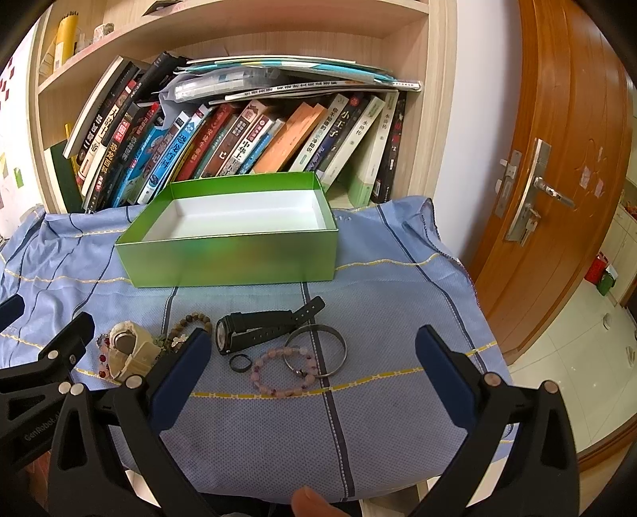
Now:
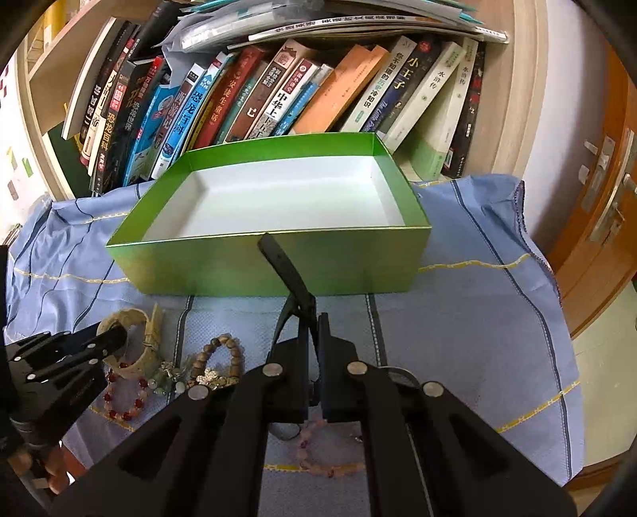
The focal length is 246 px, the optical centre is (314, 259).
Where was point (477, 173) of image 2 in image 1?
[397, 197]
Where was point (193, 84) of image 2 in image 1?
[180, 128]
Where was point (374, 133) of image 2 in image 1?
[314, 171]
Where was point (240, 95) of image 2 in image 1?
[214, 140]
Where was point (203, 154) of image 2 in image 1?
[183, 186]
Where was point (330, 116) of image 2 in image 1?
[280, 159]
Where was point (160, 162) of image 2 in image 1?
[146, 190]
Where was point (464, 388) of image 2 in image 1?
[376, 341]
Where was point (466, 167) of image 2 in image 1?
[391, 194]
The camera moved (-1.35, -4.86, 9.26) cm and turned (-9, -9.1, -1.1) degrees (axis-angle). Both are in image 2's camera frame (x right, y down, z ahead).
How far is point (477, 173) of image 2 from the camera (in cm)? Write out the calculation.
Match in image 1: (397, 197)
Lens distortion: too large to triangulate
Depth ~ 29.0 cm
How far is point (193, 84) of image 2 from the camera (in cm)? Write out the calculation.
Match in image 1: (180, 128)
Lens distortion: too large to triangulate
Depth ~ 24.5 cm
